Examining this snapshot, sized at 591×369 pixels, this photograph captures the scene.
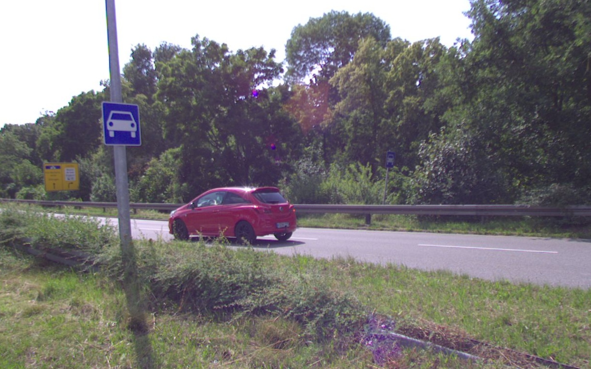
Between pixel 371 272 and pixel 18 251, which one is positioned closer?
pixel 371 272

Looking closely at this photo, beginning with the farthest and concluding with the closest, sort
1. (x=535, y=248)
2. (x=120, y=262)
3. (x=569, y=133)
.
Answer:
(x=569, y=133)
(x=535, y=248)
(x=120, y=262)

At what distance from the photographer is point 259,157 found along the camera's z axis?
2572 centimetres

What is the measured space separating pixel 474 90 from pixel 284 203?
940 cm

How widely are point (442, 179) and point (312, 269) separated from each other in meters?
10.4

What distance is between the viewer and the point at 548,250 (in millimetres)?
10105

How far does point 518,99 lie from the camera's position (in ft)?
52.0

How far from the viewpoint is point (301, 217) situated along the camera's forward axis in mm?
11480

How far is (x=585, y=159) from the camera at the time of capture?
1509cm

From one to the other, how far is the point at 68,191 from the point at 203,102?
67.3 ft

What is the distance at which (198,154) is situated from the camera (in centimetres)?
2643

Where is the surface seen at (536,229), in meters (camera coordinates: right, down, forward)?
(6.79, 1.25, 13.78)

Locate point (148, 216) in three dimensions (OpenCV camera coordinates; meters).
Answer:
(-8.40, 1.75, 27.47)

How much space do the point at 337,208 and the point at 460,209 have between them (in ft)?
15.0

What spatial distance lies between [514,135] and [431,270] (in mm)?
11936

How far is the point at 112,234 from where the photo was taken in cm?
759

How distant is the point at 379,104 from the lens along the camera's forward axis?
39273mm

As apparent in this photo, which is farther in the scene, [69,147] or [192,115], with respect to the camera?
[69,147]

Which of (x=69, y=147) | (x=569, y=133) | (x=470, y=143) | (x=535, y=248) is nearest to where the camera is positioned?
(x=535, y=248)

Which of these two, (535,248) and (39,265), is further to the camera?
(535,248)

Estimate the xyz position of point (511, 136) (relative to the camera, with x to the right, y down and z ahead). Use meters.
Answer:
(7.50, -1.64, 17.08)

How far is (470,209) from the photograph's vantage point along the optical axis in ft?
49.5

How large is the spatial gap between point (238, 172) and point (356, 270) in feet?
64.0
